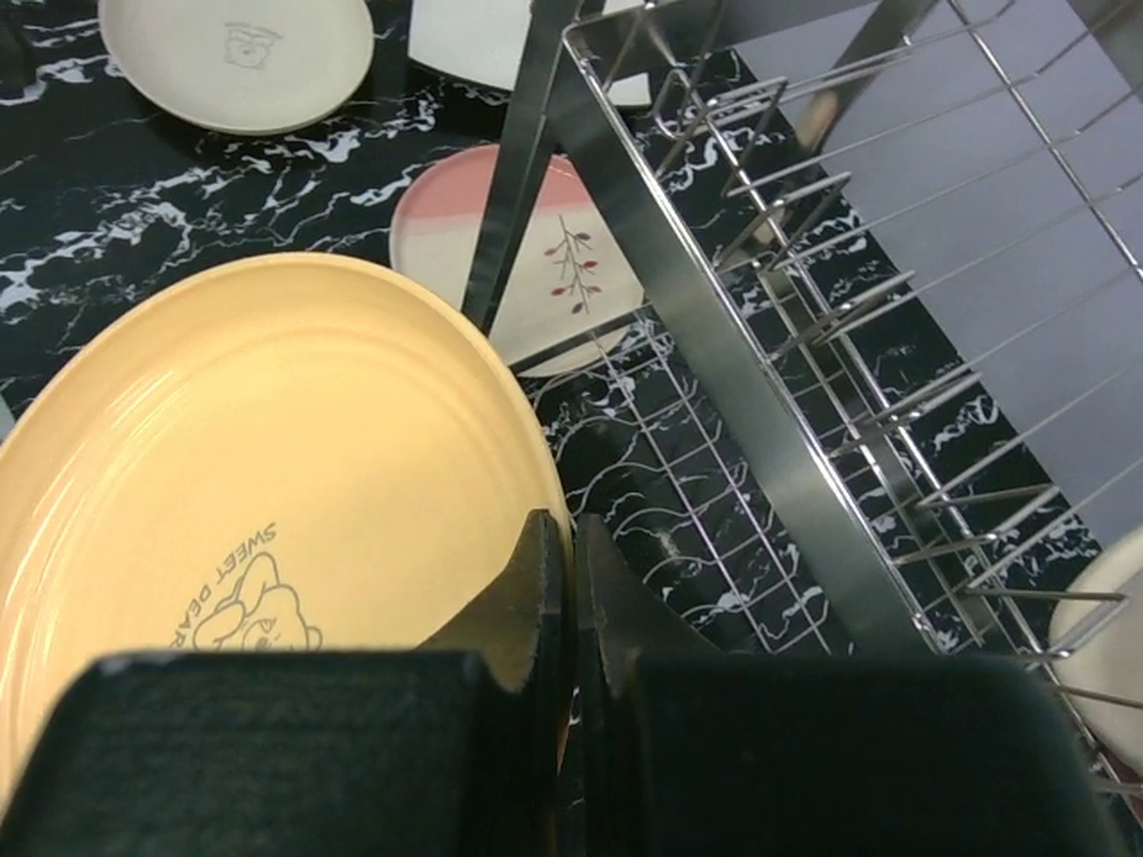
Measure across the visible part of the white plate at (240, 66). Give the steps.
Physical size ≈ 18.1 cm
Opposite edges: (120, 66), (368, 66)
Apparent size = 368 − 120 = 248 px
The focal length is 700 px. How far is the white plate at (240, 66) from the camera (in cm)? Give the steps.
Distance from the camera = focal length × physical size / apparent size = 700 × 18.1 / 248 = 51.1 cm
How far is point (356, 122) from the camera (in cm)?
58.0
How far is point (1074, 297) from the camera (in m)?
0.558
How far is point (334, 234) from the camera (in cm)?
54.8
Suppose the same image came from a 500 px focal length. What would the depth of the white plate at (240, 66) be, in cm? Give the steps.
Distance from the camera = focal length × physical size / apparent size = 500 × 18.1 / 248 = 36.5 cm
